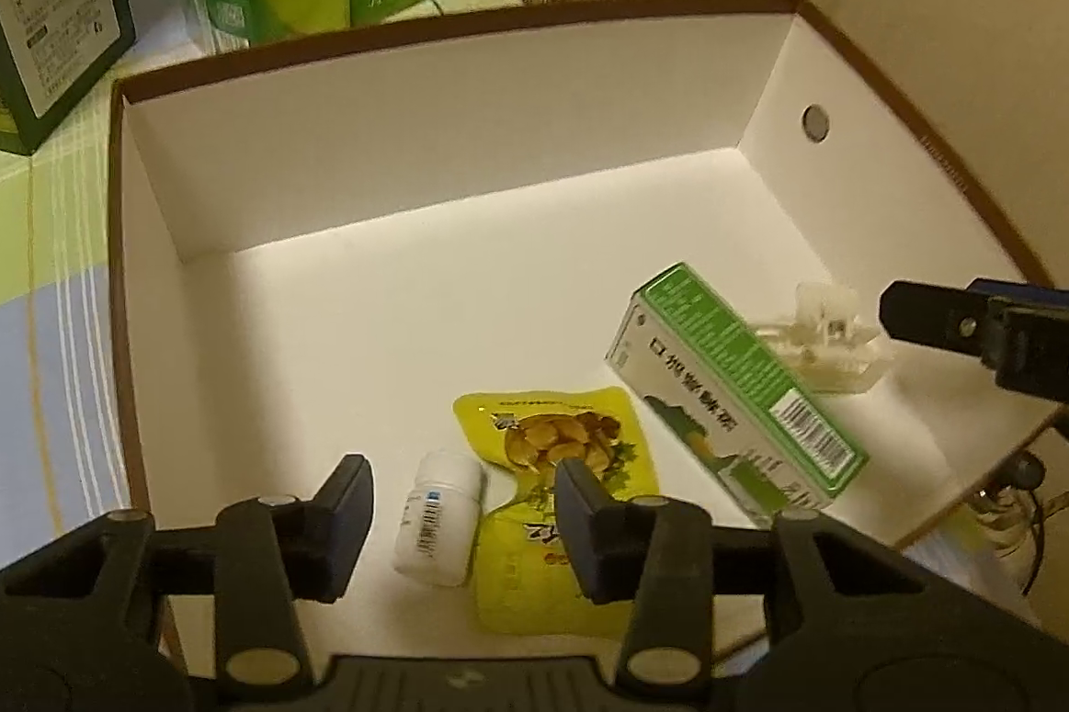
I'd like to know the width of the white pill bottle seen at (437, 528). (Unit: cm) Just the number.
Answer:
2.8
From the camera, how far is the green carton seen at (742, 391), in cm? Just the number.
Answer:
24.6
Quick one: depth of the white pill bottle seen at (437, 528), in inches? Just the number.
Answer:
9.6
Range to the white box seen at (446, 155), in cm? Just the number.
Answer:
33.0
